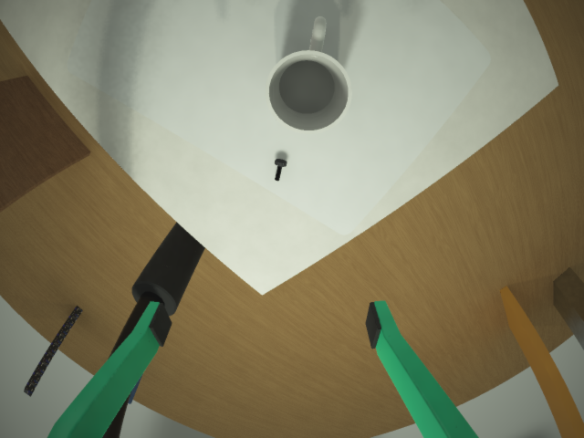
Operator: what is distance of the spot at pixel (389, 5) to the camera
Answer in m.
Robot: 0.23
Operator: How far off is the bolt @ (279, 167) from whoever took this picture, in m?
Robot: 0.32
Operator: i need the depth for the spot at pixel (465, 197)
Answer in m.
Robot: 1.34
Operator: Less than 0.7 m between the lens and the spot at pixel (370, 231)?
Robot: No.
